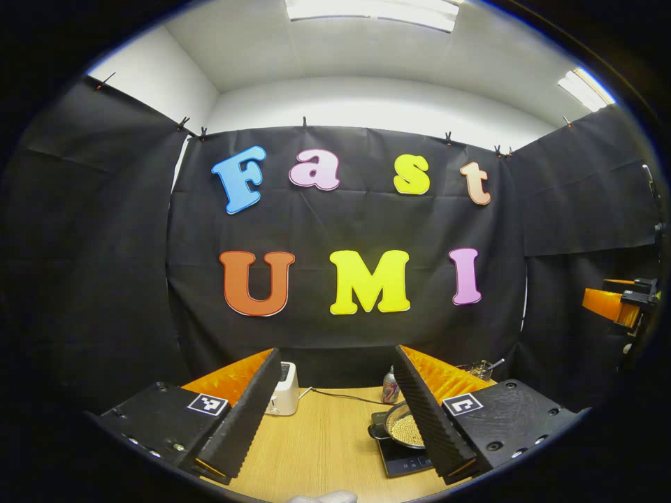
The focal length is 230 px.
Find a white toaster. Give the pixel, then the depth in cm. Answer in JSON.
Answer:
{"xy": [284, 390], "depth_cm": 51.3}

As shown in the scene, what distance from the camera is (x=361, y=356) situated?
2.651 ft

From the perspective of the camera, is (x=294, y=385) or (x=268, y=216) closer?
(x=294, y=385)

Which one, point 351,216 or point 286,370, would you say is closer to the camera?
point 286,370

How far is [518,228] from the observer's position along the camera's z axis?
33.33 inches

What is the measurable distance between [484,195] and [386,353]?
938 millimetres

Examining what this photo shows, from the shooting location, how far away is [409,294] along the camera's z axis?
0.858 meters

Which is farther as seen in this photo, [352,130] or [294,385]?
[352,130]

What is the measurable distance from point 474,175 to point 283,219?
936 mm

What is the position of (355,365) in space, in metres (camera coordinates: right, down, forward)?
(0.079, 0.530, 0.803)

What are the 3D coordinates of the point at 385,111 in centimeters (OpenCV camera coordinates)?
(29.7, -97.4, 109.2)

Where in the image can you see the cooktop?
(399, 457)

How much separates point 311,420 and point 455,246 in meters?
0.949

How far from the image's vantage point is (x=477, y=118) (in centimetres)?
104.6

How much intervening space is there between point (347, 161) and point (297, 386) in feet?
3.461

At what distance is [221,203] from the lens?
0.865 meters

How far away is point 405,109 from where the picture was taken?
3.550ft

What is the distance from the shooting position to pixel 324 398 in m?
0.657

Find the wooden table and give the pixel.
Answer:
(323, 440)

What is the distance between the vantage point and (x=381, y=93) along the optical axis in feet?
3.688
